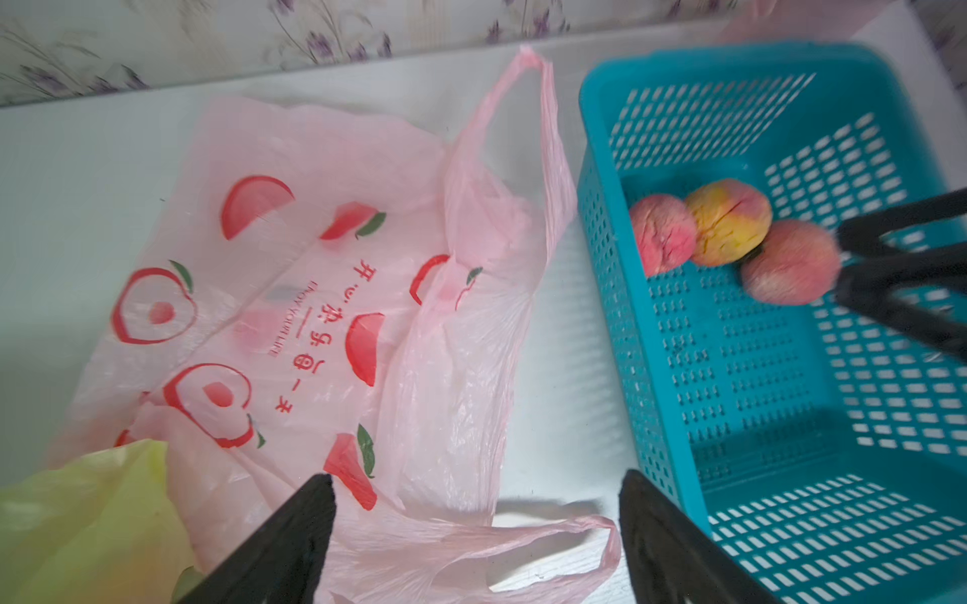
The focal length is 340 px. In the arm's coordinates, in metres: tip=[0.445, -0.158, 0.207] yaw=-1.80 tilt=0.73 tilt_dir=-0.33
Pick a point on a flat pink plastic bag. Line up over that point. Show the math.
Flat pink plastic bag: at (314, 313)
Spot straight below the gripper: (457, 425)
Offset right in the image ≈ -0.118 m
Offset up in the image ≈ 0.083 m
Image right, in the arm's axes = (cos(yaw), sin(yaw)) = (cos(-1.80), sin(-1.80)) = (-0.227, -0.974)
Image up, in the arm's axes = (-sin(yaw), cos(yaw)) = (0.974, -0.227)
Move = offset right · image right + offset up · image up = -0.118 · (-0.227, -0.974) + 0.083 · (0.974, -0.227) = (0.108, 0.096) m
Target = tip + move = (0.445, -0.158) + (0.108, 0.096) = (0.553, -0.062) m
Length of the move = √(0.108² + 0.096²) = 0.144 m
Lined up to begin with (within 0.02 m)? 0.144 ≥ 0.02, so no
